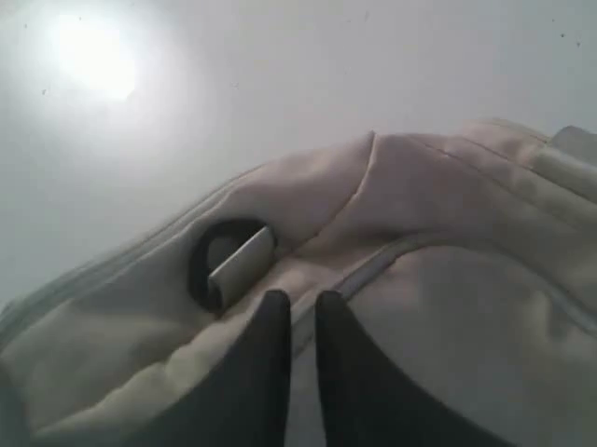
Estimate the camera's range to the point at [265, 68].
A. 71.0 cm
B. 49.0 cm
B. 49.0 cm
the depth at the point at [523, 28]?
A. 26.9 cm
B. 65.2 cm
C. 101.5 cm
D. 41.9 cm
D. 41.9 cm
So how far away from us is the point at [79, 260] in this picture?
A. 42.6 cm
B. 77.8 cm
A. 42.6 cm
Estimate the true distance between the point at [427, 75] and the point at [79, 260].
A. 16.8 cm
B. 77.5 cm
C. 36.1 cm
C. 36.1 cm
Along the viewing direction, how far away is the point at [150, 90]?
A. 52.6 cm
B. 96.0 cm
A. 52.6 cm
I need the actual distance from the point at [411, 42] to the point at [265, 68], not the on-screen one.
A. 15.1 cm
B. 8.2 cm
A. 15.1 cm
